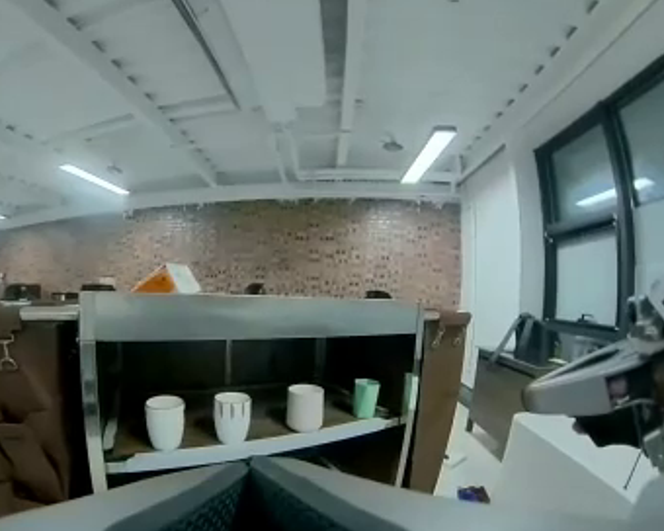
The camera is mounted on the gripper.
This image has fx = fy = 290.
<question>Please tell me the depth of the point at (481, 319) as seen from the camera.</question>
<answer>373 cm.</answer>
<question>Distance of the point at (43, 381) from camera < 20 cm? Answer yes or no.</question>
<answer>No.</answer>
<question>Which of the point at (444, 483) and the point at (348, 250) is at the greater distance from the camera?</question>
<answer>The point at (348, 250).</answer>
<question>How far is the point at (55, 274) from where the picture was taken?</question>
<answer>355 cm.</answer>
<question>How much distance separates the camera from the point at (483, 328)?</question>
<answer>367 cm.</answer>
